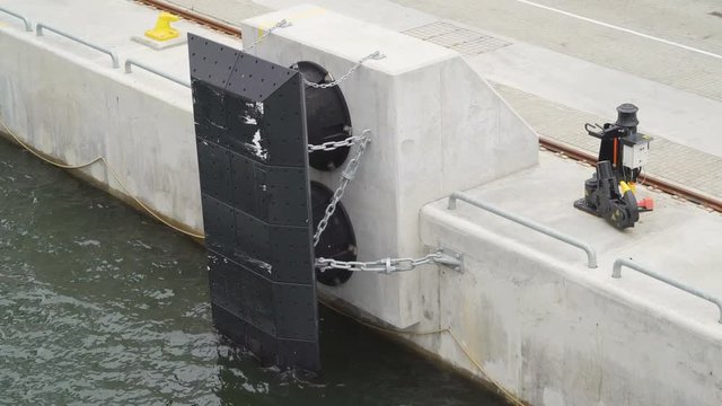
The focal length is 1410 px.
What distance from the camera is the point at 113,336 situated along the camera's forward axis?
651 inches

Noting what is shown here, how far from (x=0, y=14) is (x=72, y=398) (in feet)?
28.1

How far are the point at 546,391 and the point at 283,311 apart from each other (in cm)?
297

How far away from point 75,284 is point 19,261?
1079 mm

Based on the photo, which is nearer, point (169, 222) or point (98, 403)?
point (98, 403)

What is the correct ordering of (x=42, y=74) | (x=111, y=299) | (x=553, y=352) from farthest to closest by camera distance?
1. (x=42, y=74)
2. (x=111, y=299)
3. (x=553, y=352)

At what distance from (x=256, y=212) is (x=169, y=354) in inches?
88.5

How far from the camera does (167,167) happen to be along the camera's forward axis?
742 inches

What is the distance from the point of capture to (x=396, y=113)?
1469 centimetres

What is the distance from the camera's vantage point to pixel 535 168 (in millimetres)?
16422

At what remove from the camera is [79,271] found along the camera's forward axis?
1808cm

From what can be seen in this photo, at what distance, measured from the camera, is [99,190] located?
20.4 metres

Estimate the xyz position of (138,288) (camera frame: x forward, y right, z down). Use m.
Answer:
(17.69, -2.80, 1.07)

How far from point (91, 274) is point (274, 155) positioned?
14.8ft

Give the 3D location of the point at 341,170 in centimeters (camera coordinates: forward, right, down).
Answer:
(1559, -22, -36)

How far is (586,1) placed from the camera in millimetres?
23047

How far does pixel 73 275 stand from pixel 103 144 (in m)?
2.61

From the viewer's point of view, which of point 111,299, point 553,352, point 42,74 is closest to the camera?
point 553,352

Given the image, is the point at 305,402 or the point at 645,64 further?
the point at 645,64

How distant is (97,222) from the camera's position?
1942cm

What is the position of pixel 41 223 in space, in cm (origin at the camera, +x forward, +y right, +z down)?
(1930, -439, 29)

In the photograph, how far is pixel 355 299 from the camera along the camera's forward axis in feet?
52.9

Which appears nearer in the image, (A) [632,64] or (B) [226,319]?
(B) [226,319]
